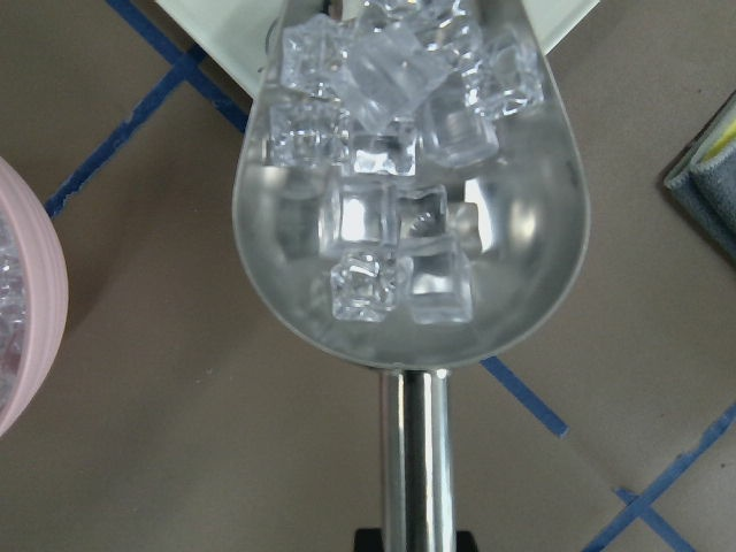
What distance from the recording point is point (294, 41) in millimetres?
159

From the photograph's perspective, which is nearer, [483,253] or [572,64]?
[483,253]

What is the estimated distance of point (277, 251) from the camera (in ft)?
0.491

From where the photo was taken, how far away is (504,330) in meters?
0.137

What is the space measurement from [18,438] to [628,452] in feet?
1.259

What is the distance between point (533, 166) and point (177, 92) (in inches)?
9.21

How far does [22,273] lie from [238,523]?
204 mm

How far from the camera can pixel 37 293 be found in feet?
0.757

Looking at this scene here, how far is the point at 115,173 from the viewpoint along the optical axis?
0.313 metres

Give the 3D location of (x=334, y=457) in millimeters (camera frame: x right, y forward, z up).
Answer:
(-22, 335, -115)

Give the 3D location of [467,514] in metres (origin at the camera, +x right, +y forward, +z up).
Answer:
(0.063, 0.342, -0.155)

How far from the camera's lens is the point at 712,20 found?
1.048 feet

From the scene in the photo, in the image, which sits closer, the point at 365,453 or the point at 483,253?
the point at 483,253

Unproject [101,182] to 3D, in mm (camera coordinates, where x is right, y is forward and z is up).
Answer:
(-158, 314, 54)

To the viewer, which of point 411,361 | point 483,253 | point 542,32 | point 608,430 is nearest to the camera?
point 411,361

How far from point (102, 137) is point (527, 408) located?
12.06 inches

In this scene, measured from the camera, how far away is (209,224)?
31.8 cm

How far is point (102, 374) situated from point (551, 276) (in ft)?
0.933

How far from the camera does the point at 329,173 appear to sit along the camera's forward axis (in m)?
0.158

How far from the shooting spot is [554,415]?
33.9cm

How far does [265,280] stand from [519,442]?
25.4cm

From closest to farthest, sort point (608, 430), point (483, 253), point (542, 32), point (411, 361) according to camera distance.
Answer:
point (411, 361)
point (483, 253)
point (542, 32)
point (608, 430)
